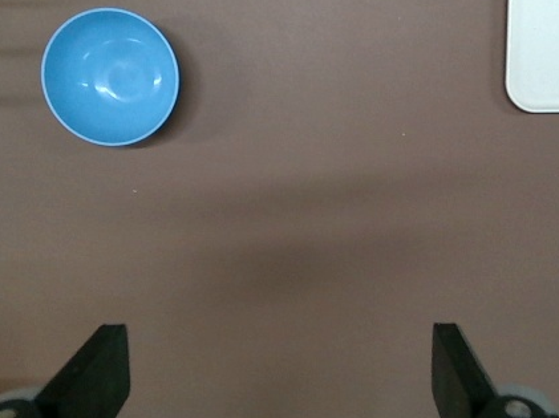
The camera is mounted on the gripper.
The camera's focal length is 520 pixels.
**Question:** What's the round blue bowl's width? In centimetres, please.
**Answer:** 13.3cm

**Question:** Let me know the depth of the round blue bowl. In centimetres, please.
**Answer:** 53.8cm

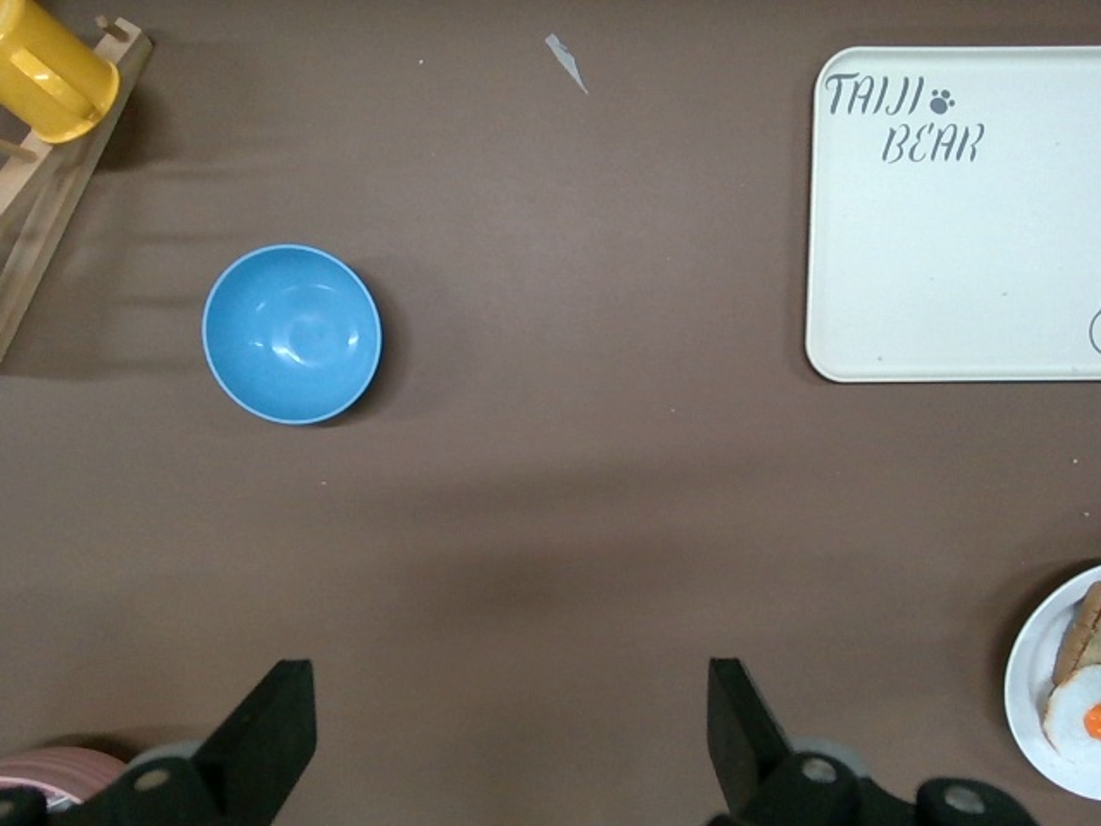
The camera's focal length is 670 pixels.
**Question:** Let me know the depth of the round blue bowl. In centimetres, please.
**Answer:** 53.4cm

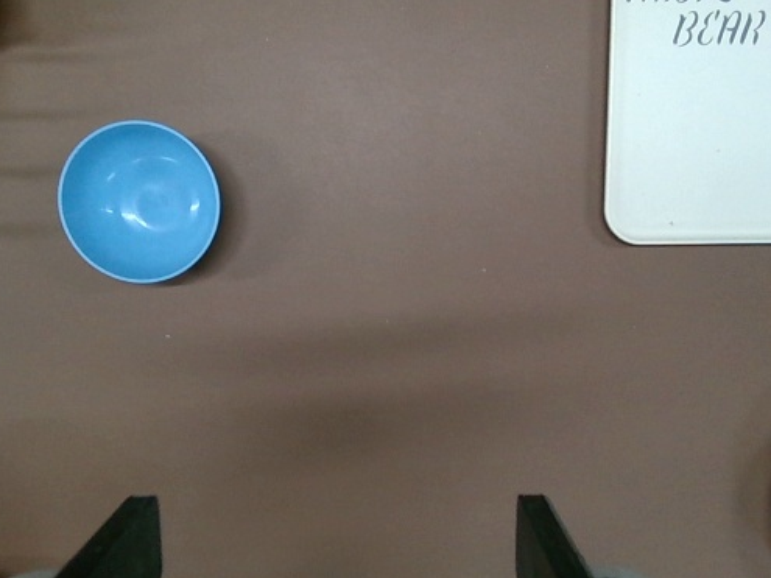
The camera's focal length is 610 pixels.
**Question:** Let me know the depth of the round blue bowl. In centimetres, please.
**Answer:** 53.6cm

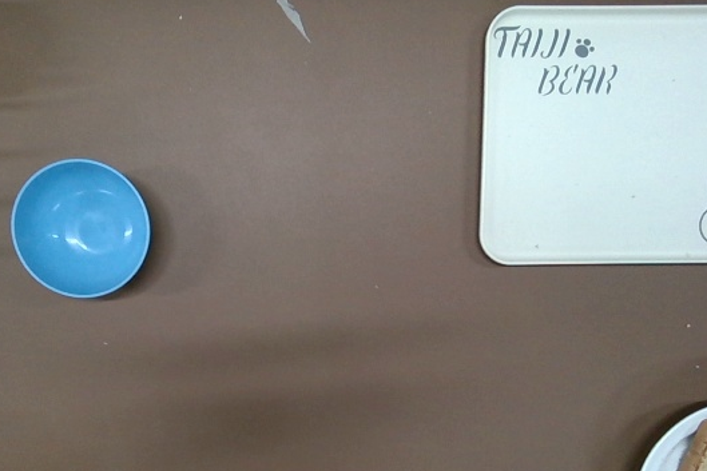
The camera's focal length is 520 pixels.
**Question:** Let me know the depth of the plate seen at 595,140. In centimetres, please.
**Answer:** 54.3cm

